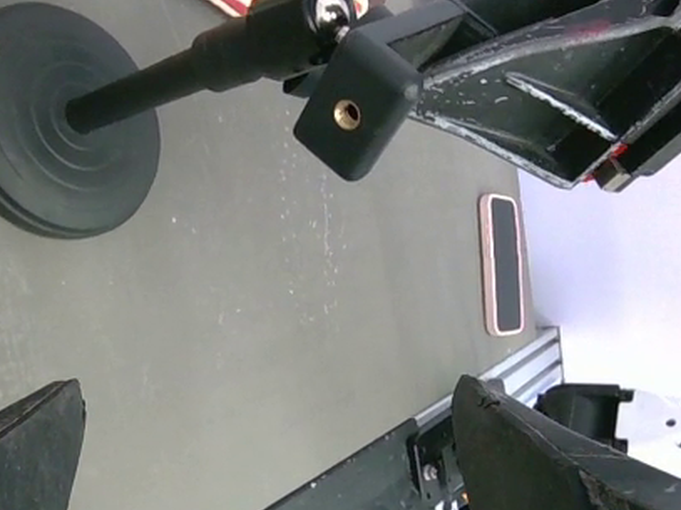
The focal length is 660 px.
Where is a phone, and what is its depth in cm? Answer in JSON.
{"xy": [499, 218], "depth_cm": 71.1}
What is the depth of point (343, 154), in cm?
18.1
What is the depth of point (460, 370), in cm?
64.6
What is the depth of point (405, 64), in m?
0.164
